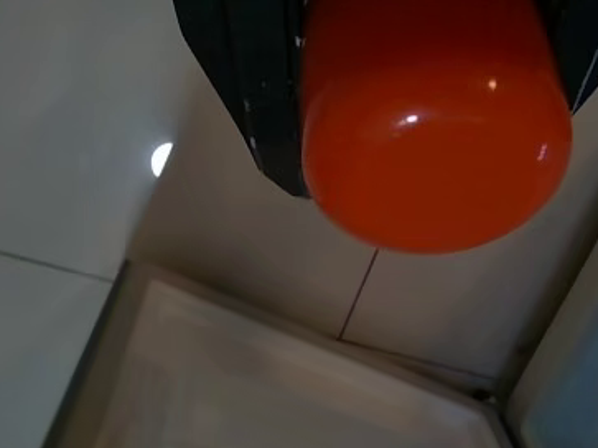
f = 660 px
Operator: The surface at (463, 14) to the orange bottle seen at (434, 84), how far, in metres?
Robot: distance from the surface at (463, 14) to the orange bottle seen at (434, 84) is roughly 0.01 m
Operator: Camera-to-orange bottle seen at (434, 84) range, in metres?
Robot: The z-distance from the camera to the orange bottle seen at (434, 84) is 0.06 m.
Operator: Checking: how far is the surface at (231, 46) from the surface at (542, 68), in metres?
Robot: The estimated distance from the surface at (542, 68) to the surface at (231, 46) is 0.03 m.
Operator: Looking at this photo, what's the depth of the surface at (542, 68), in metres?
Robot: Relative to the camera, the surface at (542, 68) sits at a depth of 0.06 m.
Operator: How far apart are the surface at (547, 74) and the surface at (336, 98) in real space, point to point, in metres?
Robot: The estimated distance from the surface at (336, 98) to the surface at (547, 74) is 0.02 m.
